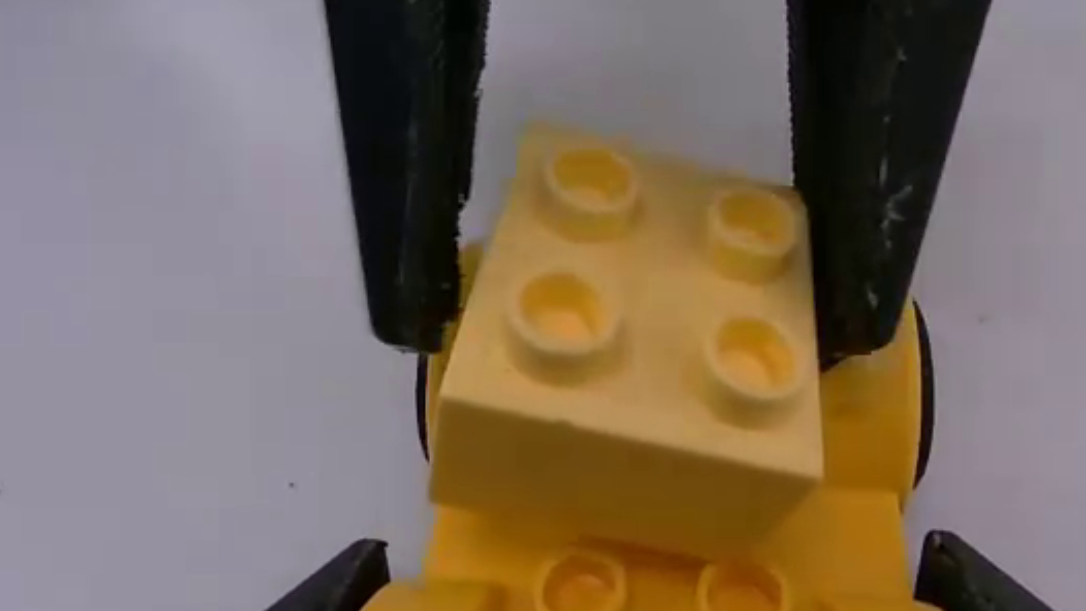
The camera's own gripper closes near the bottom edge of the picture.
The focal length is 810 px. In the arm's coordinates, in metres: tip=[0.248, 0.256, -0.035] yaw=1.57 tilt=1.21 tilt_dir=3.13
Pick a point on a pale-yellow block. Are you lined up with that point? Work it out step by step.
Pale-yellow block: pixel (649, 300)
Going straight down, the gripper lands at: (656, 583)
Error right in the picture ~ 0.000 m
Error up in the picture ~ 0.011 m
Picture right, in the arm's axes = (cos(yaw), sin(yaw)) = (cos(1.57), sin(1.57)) = (0.001, 1.000)
Picture up, in the arm's axes = (-sin(yaw), cos(yaw)) = (-1.000, 0.001)
Move = error right * picture right + error up * picture up = 0.000 * (0.001, 1.000) + 0.011 * (-1.000, 0.001) = (-0.011, 0.000) m
Goal = tip + move = (0.248, 0.256) + (-0.011, 0.000) = (0.237, 0.256) m
Length of the move = sqrt((-0.011)**2 + 0.000**2) = 0.011 m
Lined up (within 0.02 m)? 0.011 < 0.02, so yes
